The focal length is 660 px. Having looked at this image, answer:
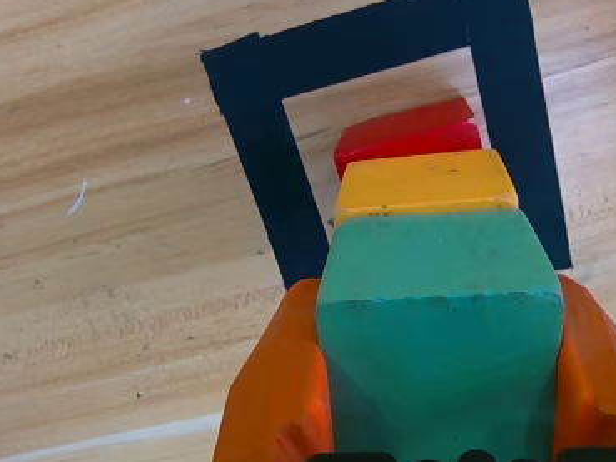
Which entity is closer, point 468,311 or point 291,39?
point 468,311

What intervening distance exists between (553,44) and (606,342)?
126 millimetres

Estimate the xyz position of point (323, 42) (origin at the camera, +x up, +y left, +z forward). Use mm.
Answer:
(59, -5, 209)

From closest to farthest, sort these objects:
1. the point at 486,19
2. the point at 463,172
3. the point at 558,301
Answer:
the point at 558,301
the point at 463,172
the point at 486,19

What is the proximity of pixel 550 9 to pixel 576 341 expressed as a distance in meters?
0.13

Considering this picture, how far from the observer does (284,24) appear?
0.685ft

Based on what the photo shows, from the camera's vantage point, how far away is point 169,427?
0.882 feet

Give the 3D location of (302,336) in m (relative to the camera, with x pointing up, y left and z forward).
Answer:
(-0.019, 0.001, 0.116)

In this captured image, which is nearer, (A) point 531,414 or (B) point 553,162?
(A) point 531,414

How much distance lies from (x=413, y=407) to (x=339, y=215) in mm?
48

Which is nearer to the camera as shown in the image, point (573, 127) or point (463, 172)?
point (463, 172)

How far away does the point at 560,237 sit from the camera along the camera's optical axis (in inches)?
8.65

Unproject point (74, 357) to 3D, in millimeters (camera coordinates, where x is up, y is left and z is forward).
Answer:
(-49, 89, 263)

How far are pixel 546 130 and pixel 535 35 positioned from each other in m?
0.03

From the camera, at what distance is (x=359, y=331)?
107 millimetres

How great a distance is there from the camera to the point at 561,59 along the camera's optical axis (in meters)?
0.20

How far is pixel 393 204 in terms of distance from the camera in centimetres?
14.1

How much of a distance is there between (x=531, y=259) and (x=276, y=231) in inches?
5.21

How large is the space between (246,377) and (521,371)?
0.05m

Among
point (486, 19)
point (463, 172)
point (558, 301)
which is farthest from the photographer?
point (486, 19)

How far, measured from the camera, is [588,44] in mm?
197

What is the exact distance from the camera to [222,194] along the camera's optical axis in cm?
23.1

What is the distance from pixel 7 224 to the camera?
0.25 meters
